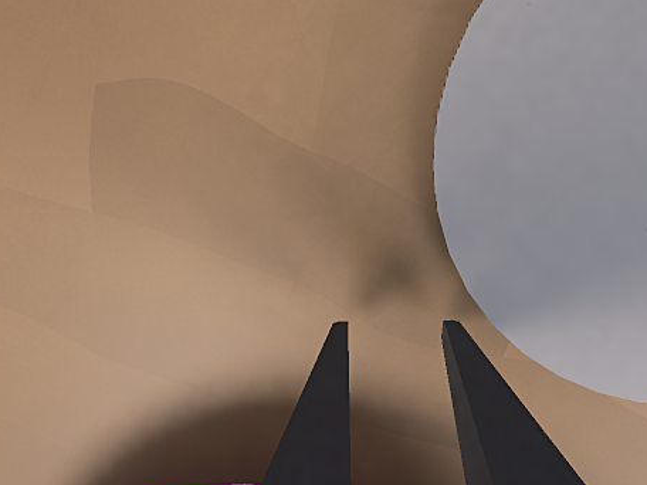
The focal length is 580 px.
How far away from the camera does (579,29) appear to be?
0.101 meters

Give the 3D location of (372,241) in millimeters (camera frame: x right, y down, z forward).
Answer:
(10, 0, 119)

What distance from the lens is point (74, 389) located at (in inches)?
5.42

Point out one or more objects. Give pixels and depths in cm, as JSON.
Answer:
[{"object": "coaster", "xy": [634, 160], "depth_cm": 10.5}]

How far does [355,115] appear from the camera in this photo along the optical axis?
0.114 metres

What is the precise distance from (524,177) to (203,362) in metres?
0.079

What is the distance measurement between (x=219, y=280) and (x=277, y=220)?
1.9cm

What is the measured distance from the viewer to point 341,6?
0.109 meters

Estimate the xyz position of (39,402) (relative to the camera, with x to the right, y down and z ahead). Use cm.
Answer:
(-6.8, 3.8, 14.0)

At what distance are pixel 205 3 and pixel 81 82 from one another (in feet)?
0.098

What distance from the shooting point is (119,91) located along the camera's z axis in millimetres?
119

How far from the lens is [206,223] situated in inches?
4.85

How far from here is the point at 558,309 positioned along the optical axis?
113mm

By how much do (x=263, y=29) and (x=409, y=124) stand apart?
0.033 meters

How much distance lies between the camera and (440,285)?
0.119m
